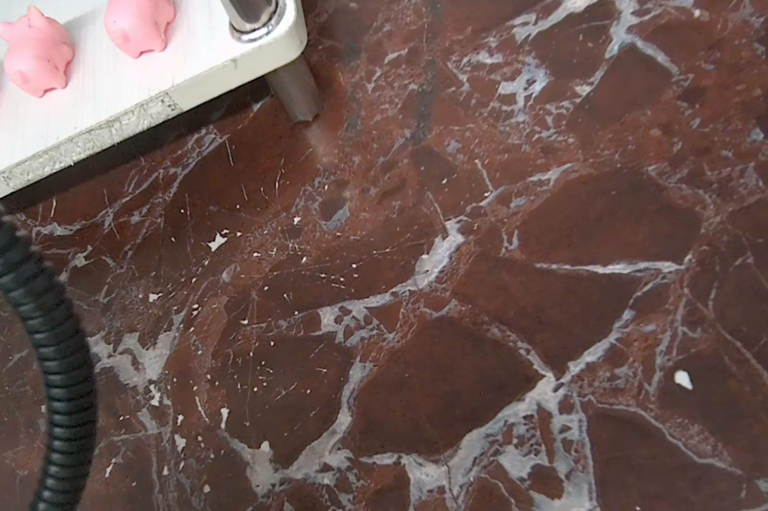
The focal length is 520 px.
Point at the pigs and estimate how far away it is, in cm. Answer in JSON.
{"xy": [35, 53], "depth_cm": 28.2}
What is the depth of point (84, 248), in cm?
34.7
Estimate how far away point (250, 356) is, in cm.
27.8
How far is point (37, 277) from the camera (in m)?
0.093
